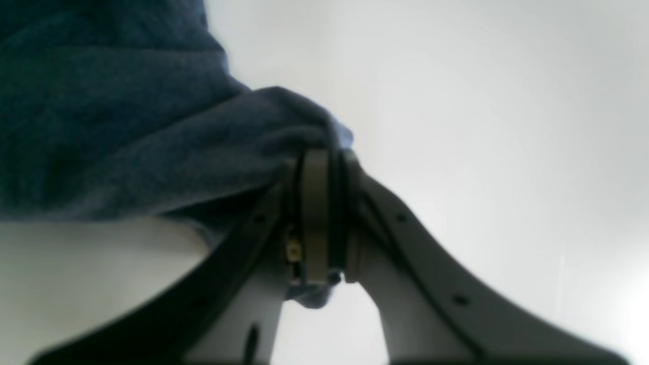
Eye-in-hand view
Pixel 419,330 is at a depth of 0.063 m.
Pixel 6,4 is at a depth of 0.124 m.
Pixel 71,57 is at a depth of 0.127 m.
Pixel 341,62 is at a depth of 0.187 m.
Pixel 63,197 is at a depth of 0.127 m.
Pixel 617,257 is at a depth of 0.251 m.
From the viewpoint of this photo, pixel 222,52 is 0.146 m away.
